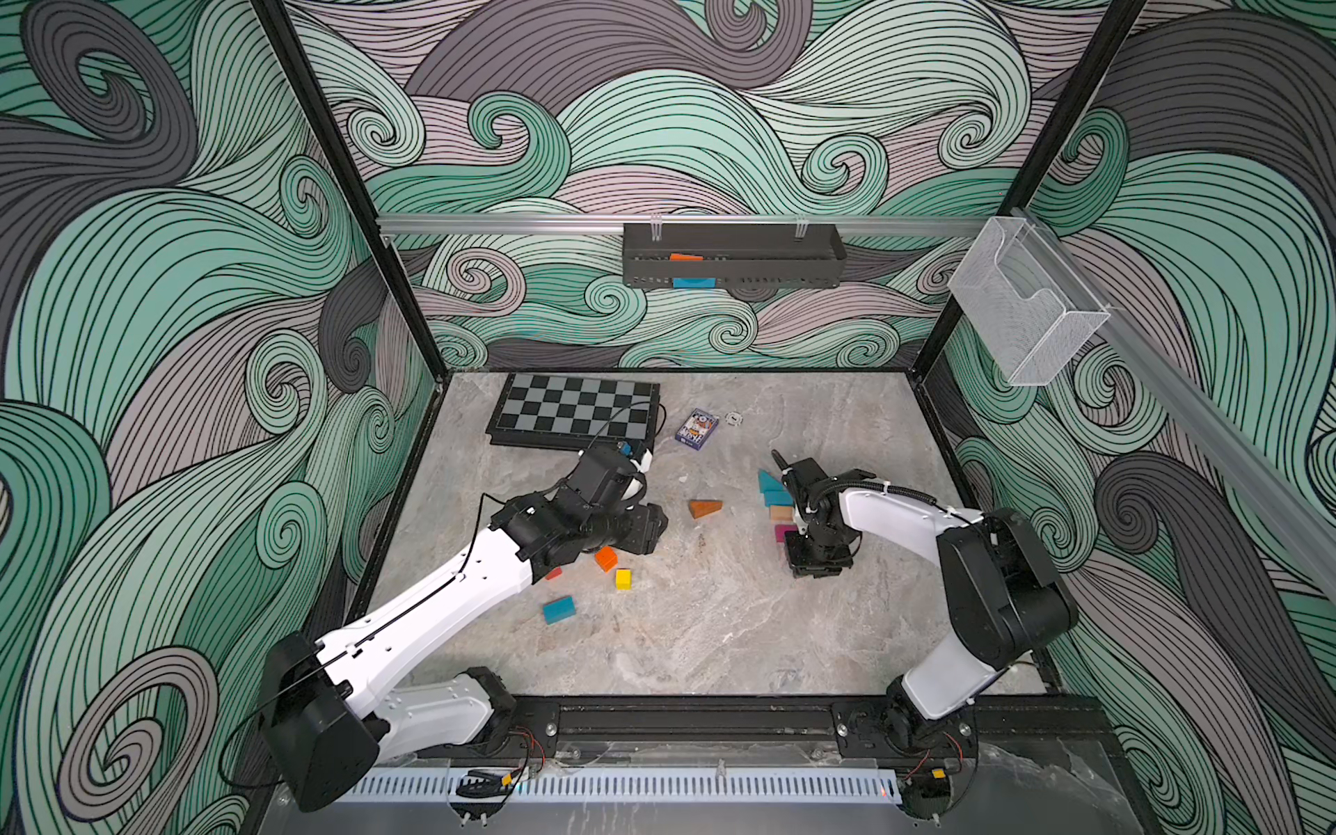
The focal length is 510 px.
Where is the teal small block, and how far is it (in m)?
(562, 608), 0.871 m
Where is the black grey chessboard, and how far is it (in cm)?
(536, 410), 110.7 cm
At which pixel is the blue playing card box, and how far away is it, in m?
(698, 429), 1.097 m
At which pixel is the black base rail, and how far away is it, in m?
(1023, 729), 0.762 m
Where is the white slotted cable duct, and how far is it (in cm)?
(447, 786), 70.9 cm
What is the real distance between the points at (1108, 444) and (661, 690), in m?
0.779
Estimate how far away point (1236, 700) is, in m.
0.596
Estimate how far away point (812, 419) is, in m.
1.140
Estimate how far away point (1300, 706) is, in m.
0.536
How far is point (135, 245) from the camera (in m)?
0.544
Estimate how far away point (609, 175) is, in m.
0.924
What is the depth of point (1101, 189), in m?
0.775
